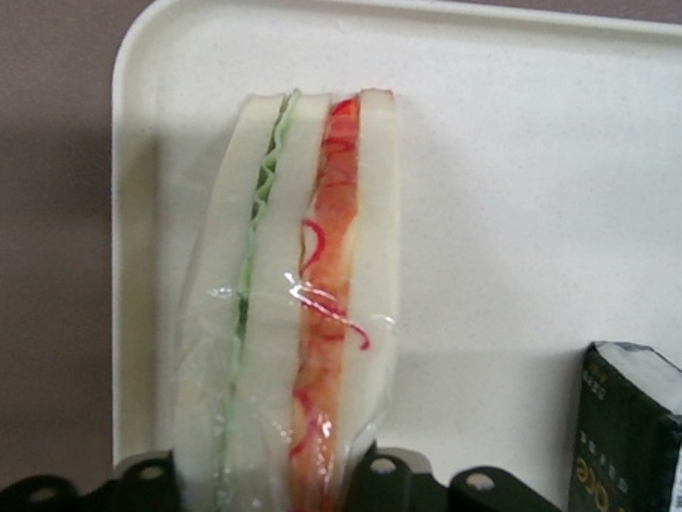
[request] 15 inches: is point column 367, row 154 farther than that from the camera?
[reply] no
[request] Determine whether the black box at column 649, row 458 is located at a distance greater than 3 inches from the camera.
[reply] yes
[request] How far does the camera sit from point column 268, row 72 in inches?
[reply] approx. 7.5 inches
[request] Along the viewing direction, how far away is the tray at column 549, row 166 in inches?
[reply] approx. 7.7 inches
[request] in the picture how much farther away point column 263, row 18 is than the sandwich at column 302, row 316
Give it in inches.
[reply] approx. 2.2 inches
